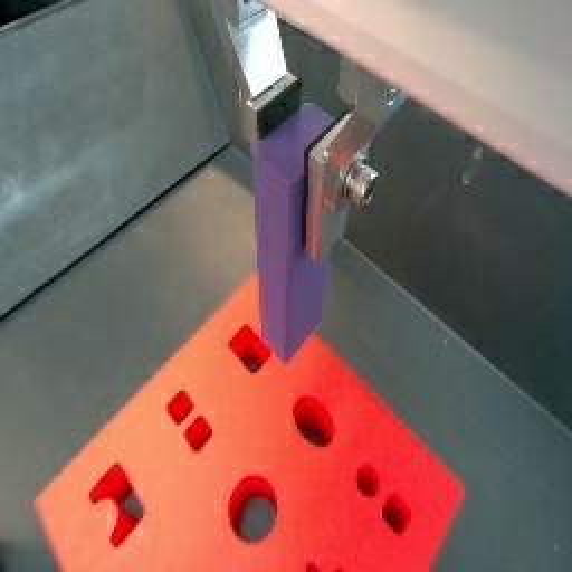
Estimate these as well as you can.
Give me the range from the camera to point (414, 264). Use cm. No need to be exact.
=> 38 centimetres.
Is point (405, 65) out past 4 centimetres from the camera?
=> Yes.
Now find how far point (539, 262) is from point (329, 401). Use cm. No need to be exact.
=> 20 centimetres.
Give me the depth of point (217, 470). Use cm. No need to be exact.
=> 27 centimetres.
